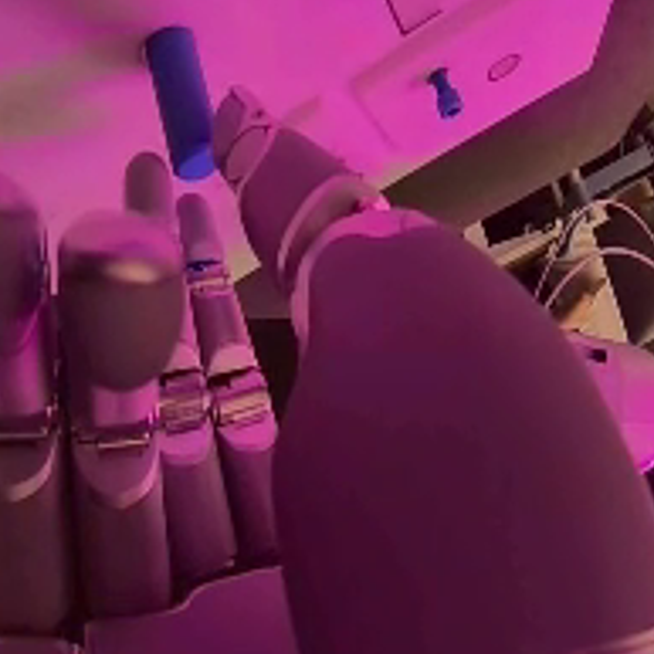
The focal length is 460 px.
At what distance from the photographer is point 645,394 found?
36.0cm

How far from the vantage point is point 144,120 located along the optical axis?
0.172m

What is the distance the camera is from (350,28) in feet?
0.572

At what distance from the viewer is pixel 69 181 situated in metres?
0.183

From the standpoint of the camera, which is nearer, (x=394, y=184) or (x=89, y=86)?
(x=89, y=86)

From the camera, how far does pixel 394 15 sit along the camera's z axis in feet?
0.481

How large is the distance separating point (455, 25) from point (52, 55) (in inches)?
6.71

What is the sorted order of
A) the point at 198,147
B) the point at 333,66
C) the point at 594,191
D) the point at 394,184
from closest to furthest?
the point at 198,147 → the point at 333,66 → the point at 394,184 → the point at 594,191

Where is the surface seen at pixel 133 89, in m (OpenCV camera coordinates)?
(-0.073, -0.071, 0.154)

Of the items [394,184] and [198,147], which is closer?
[198,147]

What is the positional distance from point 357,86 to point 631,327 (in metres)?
1.487

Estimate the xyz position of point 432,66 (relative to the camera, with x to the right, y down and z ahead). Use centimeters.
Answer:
(5.4, -10.6, 21.4)

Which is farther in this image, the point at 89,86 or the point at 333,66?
the point at 333,66

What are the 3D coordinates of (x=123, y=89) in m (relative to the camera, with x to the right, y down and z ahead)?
(-0.076, -0.070, 0.150)

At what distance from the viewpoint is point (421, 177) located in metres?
0.395

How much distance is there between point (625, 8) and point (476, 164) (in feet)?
0.646

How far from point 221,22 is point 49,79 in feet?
0.205

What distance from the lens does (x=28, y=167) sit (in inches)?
6.26

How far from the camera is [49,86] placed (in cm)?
13.0

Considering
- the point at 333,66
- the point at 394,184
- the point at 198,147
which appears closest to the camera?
the point at 198,147

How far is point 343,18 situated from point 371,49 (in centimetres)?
2.8

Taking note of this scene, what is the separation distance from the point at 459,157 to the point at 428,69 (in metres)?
0.181

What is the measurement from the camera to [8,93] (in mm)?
122
